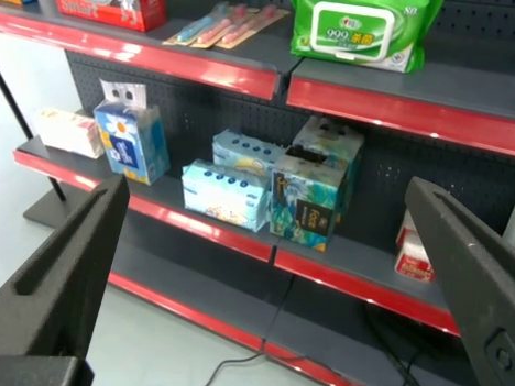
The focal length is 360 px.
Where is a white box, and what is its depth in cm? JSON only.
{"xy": [68, 132], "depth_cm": 98.5}
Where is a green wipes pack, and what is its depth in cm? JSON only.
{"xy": [359, 32], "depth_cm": 51.7}
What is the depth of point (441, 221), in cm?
10.5
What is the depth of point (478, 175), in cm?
78.4
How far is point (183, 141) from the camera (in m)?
1.044
